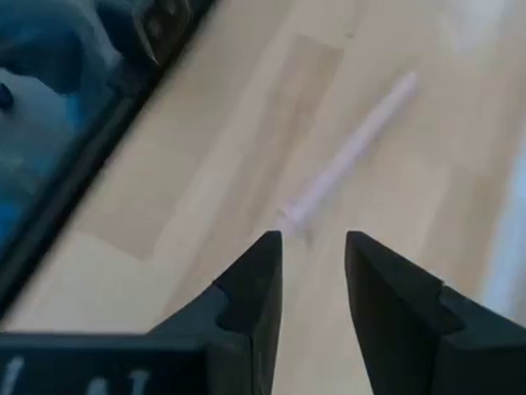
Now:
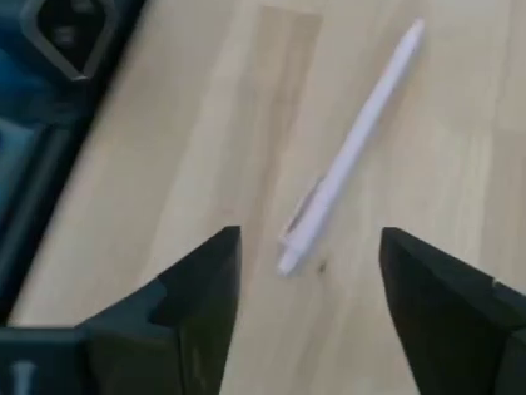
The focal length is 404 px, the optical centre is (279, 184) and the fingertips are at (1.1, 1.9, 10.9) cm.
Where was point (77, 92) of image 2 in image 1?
[146, 71]
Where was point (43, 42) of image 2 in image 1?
[139, 31]
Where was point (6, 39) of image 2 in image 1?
[111, 23]
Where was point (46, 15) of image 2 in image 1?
[147, 12]
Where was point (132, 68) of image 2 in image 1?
[187, 64]
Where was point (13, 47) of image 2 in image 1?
[112, 29]
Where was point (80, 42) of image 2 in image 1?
[161, 35]
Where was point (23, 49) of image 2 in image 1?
[120, 33]
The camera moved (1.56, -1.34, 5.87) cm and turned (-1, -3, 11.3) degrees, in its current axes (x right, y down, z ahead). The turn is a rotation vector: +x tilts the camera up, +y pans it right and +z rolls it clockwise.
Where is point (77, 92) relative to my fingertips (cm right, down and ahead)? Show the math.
Match in image 1: (146, 71)
Lens distortion: small
With the camera's turn undone = (146, 71) rotated by (1, 3, -11.3) degrees = (149, 91)
Shift in x = 149 − 77 = 72 px
Pixels from centre = 149 − 279 = -130 px
Depth = (focal length × move right − pixels from centre × move ahead) ÷ shift = (404 × 1.56 − (-130) × 5.87) ÷ 72 = (630.24 − (-763.1)) ÷ 72 = 1393.34 ÷ 72 = 19.4 cm
Right of the camera ≈ -9.9 cm
Down from the camera ≈ -4.4 cm
Offset = (right, down, depth) − fingertips = (-9.9, -4.4, 19.4) − (1.1, 1.9, 10.9) = (-11.0, -6.3, 8.5) cm
Between the fingers? no
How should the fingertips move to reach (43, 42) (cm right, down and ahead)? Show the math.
Match in image 1: (139, 31)
Lens distortion: small
With the camera's turn undone = (139, 31) rotated by (1, 3, -11.3) degrees = (134, 54)
Shift in x = 134 − 43 = 91 px
Pixels from centre = 134 − 279 = -145 px
Depth = (focal length × move right − pixels from centre × move ahead) ÷ shift = (404 × 1.56 − (-145) × 5.87) ÷ 91 = (630.24 − (-851.15)) ÷ 91 = 1481.39 ÷ 91 = 16.3 cm
Right of the camera = (x − centre x) × depth ÷ focal length = (43 − 279) × 16.3 ÷ 404 = -9.5 cm
Down from the camera = (y − centre y) × depth ÷ focal length = (42 − 184) × 16.3 ÷ 404 = -5.7 cm
Offset = (right, down, depth) − fingertips = (-9.5, -5.7, 16.3) − (1.1, 1.9, 10.9) = (-10.6, -7.6, 5.4) cm
Between the fingers? no
